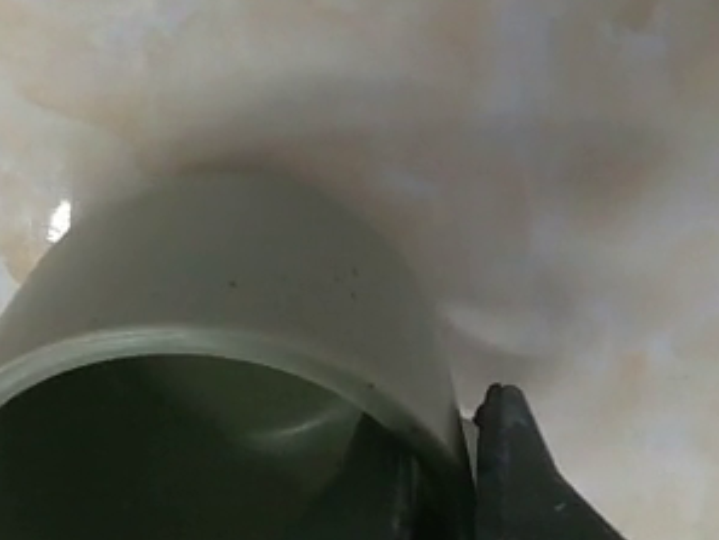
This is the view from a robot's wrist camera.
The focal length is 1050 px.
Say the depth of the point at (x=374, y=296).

~13.3 cm

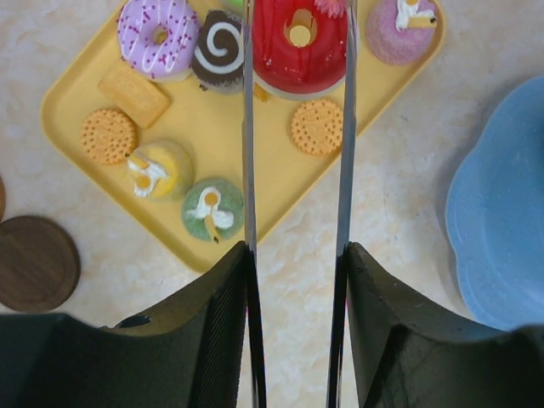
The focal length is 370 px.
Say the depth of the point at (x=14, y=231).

~34.6 cm

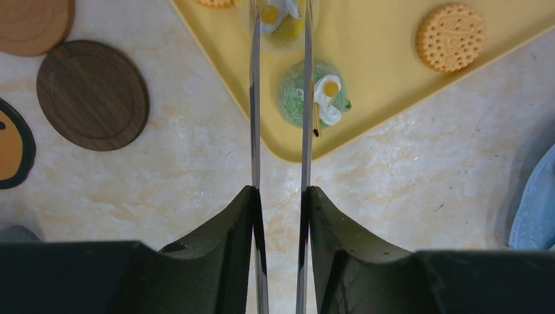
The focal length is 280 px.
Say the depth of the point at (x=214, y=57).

~22.3 cm

